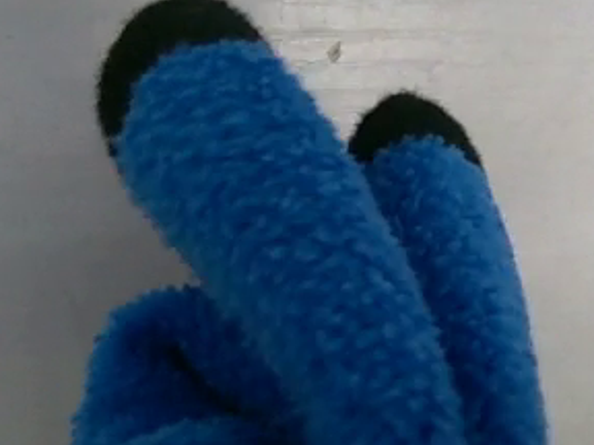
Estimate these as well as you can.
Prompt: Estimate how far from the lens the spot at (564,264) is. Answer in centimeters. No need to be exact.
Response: About 16 centimeters.

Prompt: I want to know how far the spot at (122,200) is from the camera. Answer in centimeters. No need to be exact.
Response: The depth is 12 centimeters.

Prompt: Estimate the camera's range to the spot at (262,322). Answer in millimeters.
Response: It's 68 millimeters away.

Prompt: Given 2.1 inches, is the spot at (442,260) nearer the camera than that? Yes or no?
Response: no

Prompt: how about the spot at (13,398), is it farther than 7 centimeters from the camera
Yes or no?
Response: yes

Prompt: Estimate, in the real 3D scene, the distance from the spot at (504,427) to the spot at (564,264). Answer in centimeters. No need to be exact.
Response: roughly 10 centimeters

